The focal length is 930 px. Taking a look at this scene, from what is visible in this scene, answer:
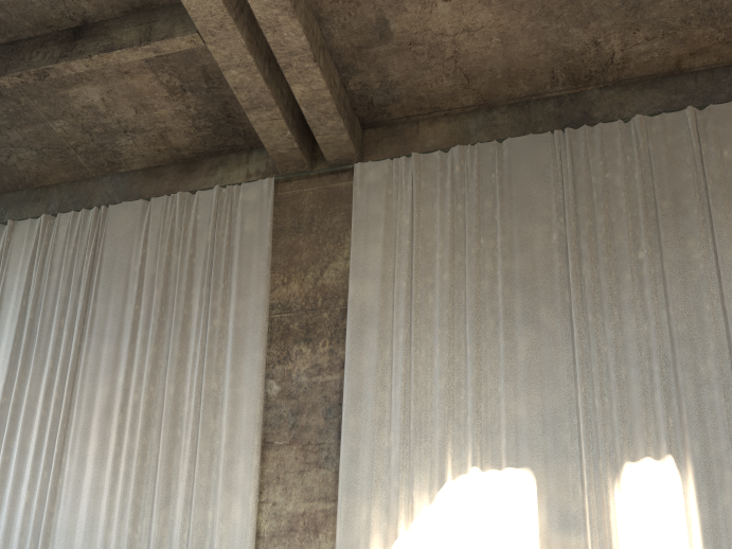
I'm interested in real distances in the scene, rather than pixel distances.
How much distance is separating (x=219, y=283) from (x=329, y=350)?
1.78m

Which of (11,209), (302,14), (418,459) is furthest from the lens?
(11,209)

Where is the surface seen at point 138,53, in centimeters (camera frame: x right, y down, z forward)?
(-257, -246, 1078)

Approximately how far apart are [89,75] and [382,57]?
3.66 m

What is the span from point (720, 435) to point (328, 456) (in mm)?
4091

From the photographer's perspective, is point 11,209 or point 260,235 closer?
point 260,235

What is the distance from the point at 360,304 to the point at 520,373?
2.13 m

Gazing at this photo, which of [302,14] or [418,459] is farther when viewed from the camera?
[302,14]

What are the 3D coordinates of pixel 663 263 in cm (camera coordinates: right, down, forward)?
(322, -11, 1028)

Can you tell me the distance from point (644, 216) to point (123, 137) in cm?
688

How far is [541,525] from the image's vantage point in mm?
9083

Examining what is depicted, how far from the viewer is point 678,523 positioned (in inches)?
343

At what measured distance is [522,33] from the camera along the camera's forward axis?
11.2m

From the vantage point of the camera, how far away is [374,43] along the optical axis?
1135cm

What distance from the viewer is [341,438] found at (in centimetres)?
1020

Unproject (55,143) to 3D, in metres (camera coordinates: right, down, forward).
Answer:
(-4.27, -1.78, 12.99)

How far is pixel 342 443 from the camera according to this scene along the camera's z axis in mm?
10147

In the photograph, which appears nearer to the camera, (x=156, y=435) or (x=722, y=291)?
(x=722, y=291)

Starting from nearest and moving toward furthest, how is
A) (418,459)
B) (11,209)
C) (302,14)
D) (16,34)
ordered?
1. (418,459)
2. (302,14)
3. (16,34)
4. (11,209)

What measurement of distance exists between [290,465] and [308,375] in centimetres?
113

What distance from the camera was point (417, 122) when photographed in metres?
12.4

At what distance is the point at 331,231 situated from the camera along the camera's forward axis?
39.1 ft

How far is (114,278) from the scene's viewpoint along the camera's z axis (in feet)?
40.4
